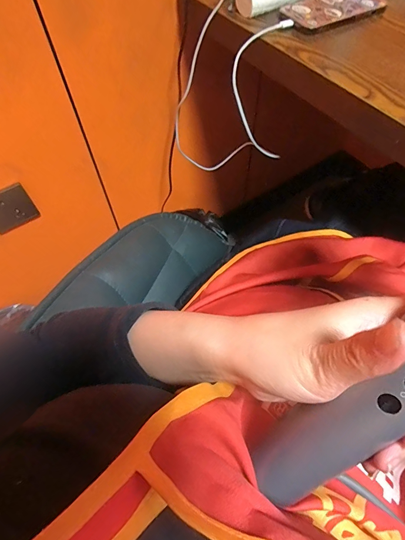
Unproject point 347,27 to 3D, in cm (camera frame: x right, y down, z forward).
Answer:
(18.8, -31.4, 43.6)

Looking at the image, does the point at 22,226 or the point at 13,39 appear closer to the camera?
the point at 13,39

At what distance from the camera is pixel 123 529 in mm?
126

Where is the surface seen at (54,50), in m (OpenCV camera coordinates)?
(-0.200, -0.296, 0.459)

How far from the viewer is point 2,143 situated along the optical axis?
1.991 ft

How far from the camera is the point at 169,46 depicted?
0.576 meters

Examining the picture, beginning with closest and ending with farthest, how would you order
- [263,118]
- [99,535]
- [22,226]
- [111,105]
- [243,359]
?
1. [99,535]
2. [243,359]
3. [111,105]
4. [22,226]
5. [263,118]

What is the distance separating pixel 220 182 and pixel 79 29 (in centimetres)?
53.1

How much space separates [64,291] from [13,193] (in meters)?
0.334

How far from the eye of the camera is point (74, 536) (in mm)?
113

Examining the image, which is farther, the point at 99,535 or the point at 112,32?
the point at 112,32

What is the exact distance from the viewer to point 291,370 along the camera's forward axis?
0.156m

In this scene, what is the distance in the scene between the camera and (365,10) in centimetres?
44.4

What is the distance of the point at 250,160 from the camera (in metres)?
0.931

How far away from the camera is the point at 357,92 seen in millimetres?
370

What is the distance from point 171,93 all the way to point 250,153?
0.325 m

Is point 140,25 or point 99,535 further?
point 140,25

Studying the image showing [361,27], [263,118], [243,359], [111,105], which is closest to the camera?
[243,359]

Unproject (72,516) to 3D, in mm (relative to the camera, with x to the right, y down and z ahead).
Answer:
(-43, 81, 112)

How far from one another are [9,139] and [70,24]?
0.250 m

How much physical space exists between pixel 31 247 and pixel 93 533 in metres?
0.773

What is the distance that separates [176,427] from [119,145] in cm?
61.1

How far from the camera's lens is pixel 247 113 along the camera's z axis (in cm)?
81.0
